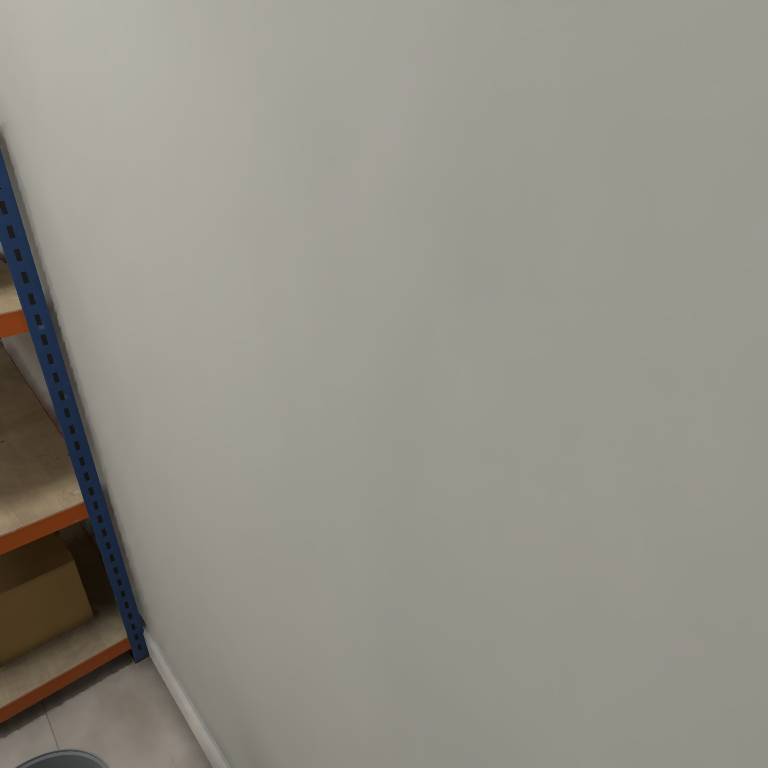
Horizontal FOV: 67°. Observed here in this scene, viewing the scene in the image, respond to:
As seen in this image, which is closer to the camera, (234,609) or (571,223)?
(571,223)

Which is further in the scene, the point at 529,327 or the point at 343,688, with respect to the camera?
the point at 343,688

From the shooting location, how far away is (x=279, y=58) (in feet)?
0.98

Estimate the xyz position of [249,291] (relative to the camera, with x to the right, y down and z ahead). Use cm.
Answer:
(-9.6, -6.6, 41.2)

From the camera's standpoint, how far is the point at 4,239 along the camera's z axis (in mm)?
925

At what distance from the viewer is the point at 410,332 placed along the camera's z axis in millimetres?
290

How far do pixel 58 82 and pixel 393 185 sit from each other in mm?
518

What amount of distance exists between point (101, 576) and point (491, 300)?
1.64 m

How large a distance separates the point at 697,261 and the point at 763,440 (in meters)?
0.06

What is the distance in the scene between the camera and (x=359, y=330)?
32.3cm

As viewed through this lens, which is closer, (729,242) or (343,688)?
(729,242)

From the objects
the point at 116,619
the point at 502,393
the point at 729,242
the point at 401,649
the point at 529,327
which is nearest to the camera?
the point at 729,242

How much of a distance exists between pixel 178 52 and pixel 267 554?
1.399 feet

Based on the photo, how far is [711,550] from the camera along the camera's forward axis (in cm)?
20.2

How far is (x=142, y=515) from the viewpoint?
1.00 meters

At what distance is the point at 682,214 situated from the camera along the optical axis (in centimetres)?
17.4

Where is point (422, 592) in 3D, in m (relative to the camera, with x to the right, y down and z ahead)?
(0.024, 0.130, 0.362)

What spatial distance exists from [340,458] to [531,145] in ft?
0.79

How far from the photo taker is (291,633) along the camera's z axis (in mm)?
585

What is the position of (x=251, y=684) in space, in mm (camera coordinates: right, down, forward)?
(-180, 409, 787)

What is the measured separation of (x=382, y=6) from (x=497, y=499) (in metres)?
0.22

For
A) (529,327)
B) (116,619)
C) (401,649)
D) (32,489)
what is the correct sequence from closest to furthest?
1. (529,327)
2. (401,649)
3. (32,489)
4. (116,619)

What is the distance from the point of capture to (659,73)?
167mm
